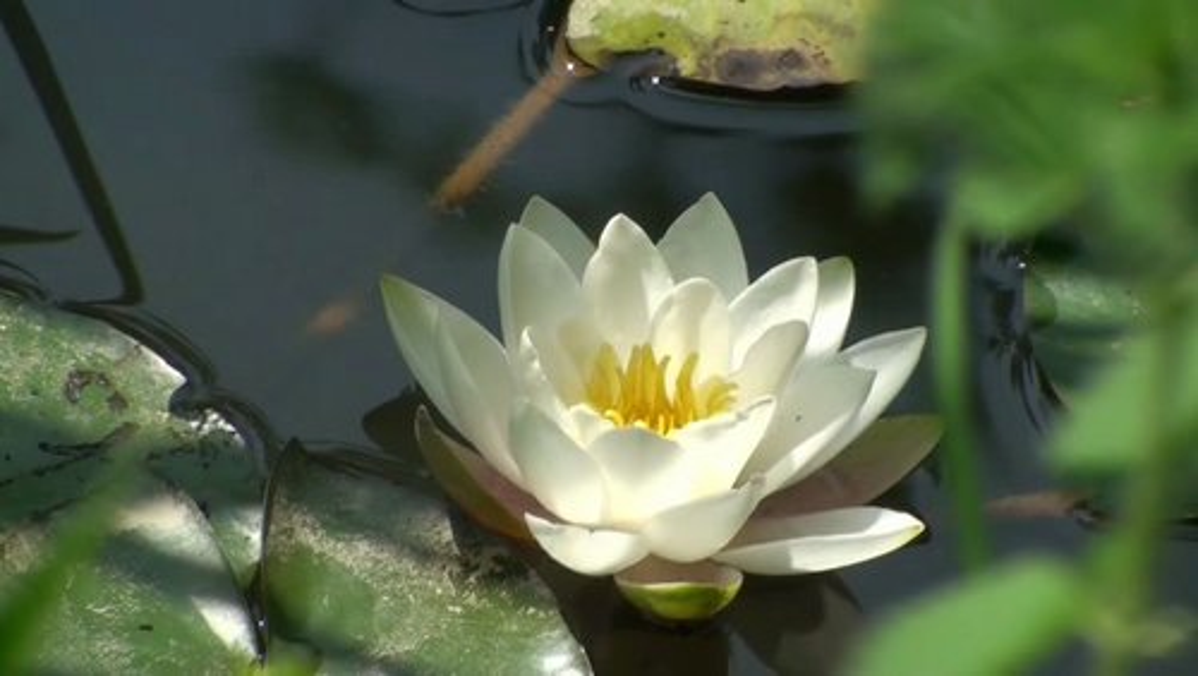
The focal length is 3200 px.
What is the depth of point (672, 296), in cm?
69.6
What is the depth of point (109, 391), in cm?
72.8
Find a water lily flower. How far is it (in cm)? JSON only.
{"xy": [667, 406], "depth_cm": 69.7}
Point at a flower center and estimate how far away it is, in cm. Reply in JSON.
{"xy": [652, 391], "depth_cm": 69.8}
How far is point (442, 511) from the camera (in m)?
0.708
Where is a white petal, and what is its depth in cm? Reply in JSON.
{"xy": [820, 540], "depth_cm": 69.0}
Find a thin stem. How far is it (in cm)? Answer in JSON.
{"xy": [957, 391], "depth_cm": 52.1}
